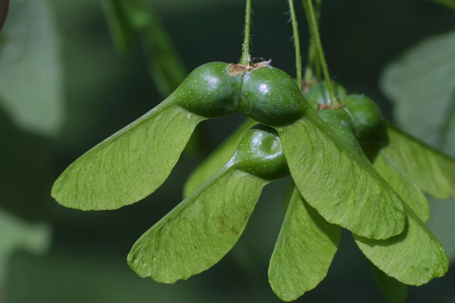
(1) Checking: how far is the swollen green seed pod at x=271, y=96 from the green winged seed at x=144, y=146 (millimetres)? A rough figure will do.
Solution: 20
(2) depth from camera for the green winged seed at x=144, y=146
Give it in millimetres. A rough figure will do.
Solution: 101
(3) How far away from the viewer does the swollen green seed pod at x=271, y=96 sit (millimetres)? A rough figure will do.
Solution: 98
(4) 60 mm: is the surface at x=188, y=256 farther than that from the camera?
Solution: Yes
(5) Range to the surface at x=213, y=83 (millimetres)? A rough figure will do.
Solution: 100
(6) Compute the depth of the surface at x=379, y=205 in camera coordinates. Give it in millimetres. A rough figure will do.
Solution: 99
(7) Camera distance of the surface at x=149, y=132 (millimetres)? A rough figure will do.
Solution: 101
